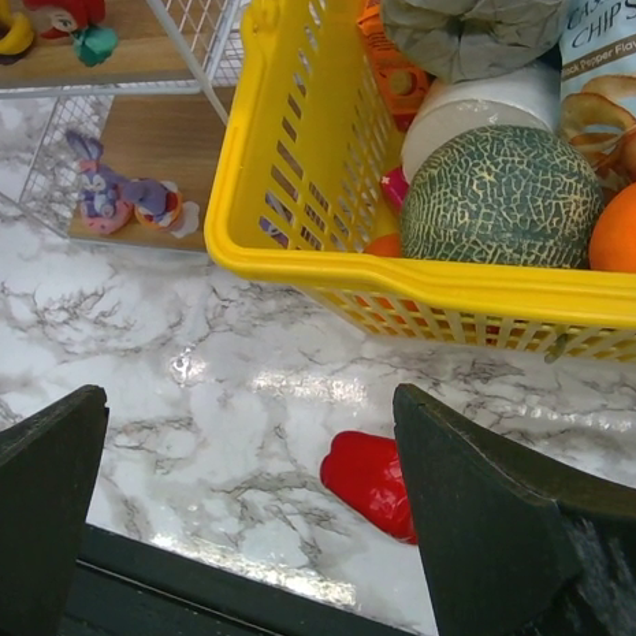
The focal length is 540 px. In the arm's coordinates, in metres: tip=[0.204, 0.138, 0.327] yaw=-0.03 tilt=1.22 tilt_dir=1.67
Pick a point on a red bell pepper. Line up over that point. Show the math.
Red bell pepper: at (361, 471)
Going straight down, the gripper lands at: (380, 465)
Error right in the picture ~ -0.014 m
Error up in the picture ~ -0.002 m
Picture right, in the arm's axes = (cos(yaw), sin(yaw)) = (cos(-0.03), sin(-0.03)) = (1.000, -0.030)
Picture up, in the arm's axes = (-sin(yaw), cos(yaw)) = (0.030, 1.000)
Move = error right * picture right + error up * picture up = -0.014 * (1.000, -0.030) + (-0.002) * (0.030, 1.000) = (-0.014, -0.002) m
Goal = tip + move = (0.204, 0.138) + (-0.014, -0.002) = (0.190, 0.136) m
Length of the move = sqrt((-0.014)**2 + (-0.002)**2) = 0.014 m
Lined up before the move (within 0.02 m)? 0.014 < 0.02, so yes
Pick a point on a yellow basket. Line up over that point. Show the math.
Yellow basket: at (312, 142)
Going straight down, the gripper lands at: (380, 465)
Error right in the picture ~ -0.012 m
Error up in the picture ~ 0.190 m
Picture right, in the arm's axes = (cos(yaw), sin(yaw)) = (cos(-0.03), sin(-0.03)) = (1.000, -0.030)
Picture up, in the arm's axes = (-sin(yaw), cos(yaw)) = (0.030, 1.000)
Move = error right * picture right + error up * picture up = -0.012 * (1.000, -0.030) + 0.190 * (0.030, 1.000) = (-0.006, 0.190) m
Goal = tip + move = (0.204, 0.138) + (-0.006, 0.190) = (0.198, 0.328) m
Length of the move = sqrt((-0.006)**2 + 0.190**2) = 0.190 m
Lined up before the move (within 0.02 m)? 0.190 >= 0.02, so no
